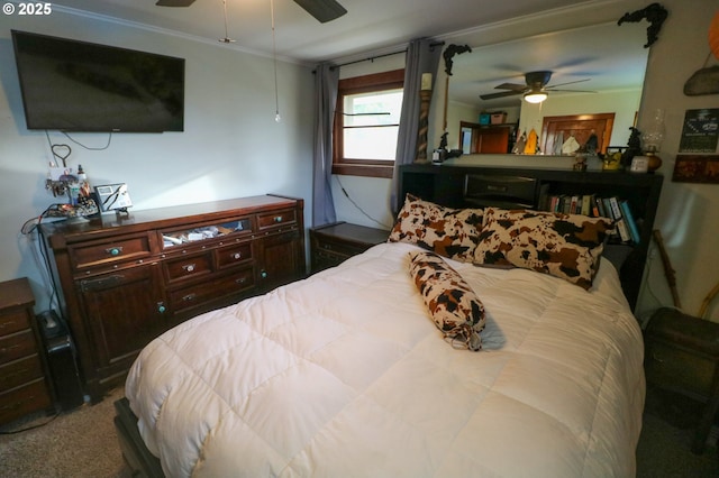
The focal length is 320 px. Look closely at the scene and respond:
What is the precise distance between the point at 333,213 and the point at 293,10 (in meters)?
2.08

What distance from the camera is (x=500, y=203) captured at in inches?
96.5

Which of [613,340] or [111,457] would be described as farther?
[111,457]

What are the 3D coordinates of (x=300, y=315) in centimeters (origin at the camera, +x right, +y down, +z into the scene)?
(-26, 34, 143)

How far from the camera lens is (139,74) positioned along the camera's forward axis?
2.28 m

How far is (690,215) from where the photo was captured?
192 centimetres

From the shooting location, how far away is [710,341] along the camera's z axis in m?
1.68

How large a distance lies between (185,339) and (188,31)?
96.5 inches

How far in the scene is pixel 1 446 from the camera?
5.51 ft

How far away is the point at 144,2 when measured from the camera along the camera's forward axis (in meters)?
1.97

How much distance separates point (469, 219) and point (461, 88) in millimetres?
1159

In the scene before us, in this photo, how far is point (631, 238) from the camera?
199 centimetres

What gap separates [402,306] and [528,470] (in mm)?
825

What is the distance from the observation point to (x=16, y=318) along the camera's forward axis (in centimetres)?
172

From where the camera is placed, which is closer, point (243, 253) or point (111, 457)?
point (111, 457)

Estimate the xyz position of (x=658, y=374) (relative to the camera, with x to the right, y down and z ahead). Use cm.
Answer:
(168, 76, 181)

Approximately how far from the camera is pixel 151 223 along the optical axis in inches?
83.0

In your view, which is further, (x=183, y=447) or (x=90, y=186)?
(x=90, y=186)

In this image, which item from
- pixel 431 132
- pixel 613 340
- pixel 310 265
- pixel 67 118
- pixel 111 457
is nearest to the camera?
pixel 613 340

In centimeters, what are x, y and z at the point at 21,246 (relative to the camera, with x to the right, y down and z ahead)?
(-215, 5, 206)

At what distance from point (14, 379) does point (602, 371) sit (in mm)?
2778

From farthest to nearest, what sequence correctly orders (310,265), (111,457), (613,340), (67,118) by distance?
(310,265)
(67,118)
(111,457)
(613,340)

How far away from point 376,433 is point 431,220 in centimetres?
180
